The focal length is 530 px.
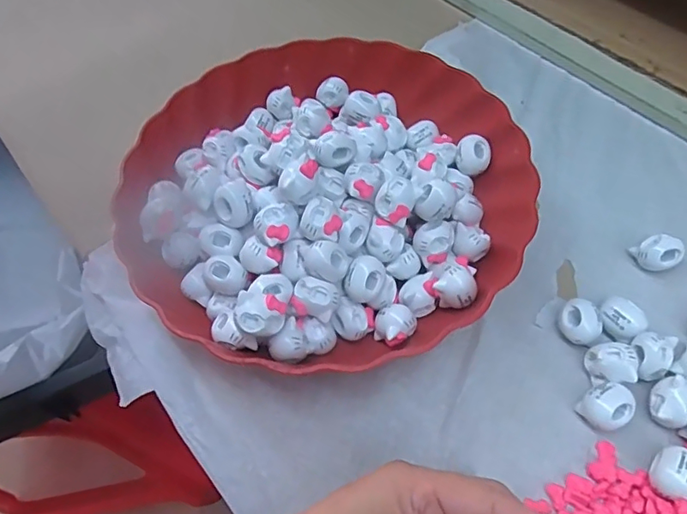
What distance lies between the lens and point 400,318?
0.29 m

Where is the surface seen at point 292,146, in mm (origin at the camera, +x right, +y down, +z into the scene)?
(-30, -64, 306)

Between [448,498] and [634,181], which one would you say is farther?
[634,181]

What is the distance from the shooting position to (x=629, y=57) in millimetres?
409

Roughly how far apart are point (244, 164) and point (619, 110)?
0.932 feet

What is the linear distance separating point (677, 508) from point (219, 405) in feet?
0.75

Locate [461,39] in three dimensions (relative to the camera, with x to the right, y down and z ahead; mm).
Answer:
(94, -173, 425)

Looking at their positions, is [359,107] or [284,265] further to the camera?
[359,107]

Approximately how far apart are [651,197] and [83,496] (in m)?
0.92

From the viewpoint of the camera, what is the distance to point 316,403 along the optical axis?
0.28 meters

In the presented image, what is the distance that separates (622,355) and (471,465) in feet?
0.32

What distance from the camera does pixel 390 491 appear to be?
213 millimetres

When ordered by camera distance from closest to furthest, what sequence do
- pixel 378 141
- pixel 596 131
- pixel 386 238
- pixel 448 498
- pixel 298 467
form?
pixel 448 498
pixel 298 467
pixel 386 238
pixel 378 141
pixel 596 131

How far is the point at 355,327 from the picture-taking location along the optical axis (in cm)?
29.7

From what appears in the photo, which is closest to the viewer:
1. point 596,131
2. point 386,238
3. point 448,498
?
point 448,498

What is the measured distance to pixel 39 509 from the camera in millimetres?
871

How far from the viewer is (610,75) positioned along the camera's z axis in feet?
1.33

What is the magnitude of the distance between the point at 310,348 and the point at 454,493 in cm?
10.8

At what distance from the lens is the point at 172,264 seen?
32.2 cm

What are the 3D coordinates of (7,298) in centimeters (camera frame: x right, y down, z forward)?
(-40.4, 5.0, 63.6)

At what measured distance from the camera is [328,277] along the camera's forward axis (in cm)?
28.8

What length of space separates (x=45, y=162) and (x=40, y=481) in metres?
0.79
